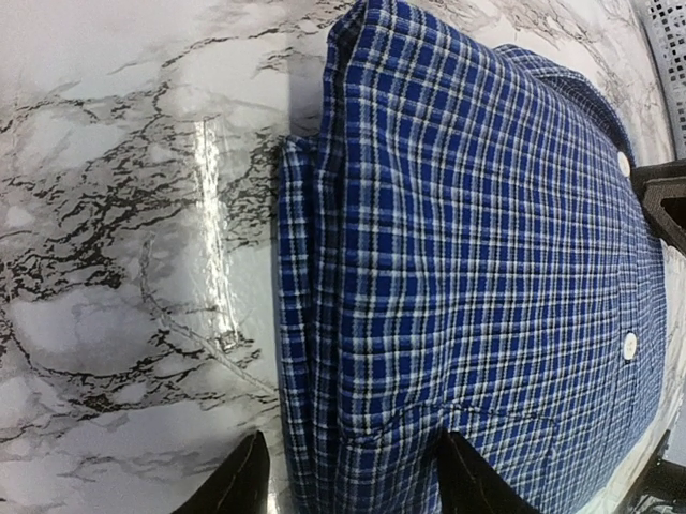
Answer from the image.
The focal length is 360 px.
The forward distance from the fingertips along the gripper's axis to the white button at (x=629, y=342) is 0.053 m.
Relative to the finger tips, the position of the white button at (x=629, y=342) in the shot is higher.
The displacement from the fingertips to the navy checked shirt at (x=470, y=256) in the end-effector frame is 0.034 m right, 0.047 m up and 0.030 m forward.
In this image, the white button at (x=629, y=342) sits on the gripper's right.
